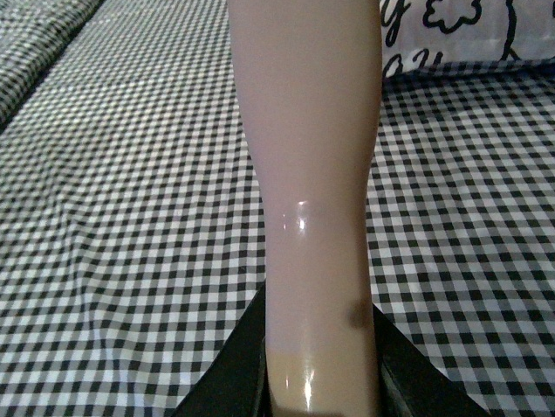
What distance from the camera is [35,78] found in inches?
31.89

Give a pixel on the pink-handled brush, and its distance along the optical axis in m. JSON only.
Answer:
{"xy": [308, 129], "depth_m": 0.080}

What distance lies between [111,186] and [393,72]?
451mm

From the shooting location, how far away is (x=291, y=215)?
0.255 feet

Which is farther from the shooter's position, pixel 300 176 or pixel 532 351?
pixel 532 351

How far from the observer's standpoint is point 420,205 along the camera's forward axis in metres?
0.412

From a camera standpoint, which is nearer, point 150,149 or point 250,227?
point 250,227

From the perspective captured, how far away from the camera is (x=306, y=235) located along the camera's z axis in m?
0.075

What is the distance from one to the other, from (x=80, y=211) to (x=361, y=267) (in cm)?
53.4

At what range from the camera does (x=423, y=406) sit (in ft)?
0.214

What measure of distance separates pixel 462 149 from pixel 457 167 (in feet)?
0.118

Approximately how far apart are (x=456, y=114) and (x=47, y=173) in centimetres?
65.8

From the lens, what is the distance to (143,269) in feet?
1.400

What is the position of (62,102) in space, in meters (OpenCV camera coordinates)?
(-0.460, -0.226, 0.738)

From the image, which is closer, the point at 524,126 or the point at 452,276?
the point at 452,276

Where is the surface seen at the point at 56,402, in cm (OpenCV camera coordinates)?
(-22.0, 19.3, 34.0)

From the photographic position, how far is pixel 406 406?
0.213ft

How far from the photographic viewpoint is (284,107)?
0.082m
